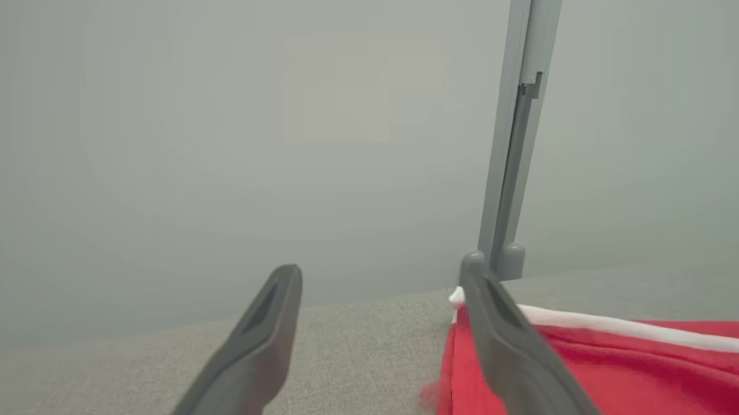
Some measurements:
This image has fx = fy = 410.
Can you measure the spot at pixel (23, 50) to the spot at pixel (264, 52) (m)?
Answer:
0.222 m
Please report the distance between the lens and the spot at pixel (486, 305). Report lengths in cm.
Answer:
8.7 cm
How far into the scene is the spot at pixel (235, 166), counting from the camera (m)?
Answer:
0.485 m
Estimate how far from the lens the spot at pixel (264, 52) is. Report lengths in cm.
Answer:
44.6 cm
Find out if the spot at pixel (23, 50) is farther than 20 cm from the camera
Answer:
yep
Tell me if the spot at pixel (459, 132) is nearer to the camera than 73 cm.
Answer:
yep
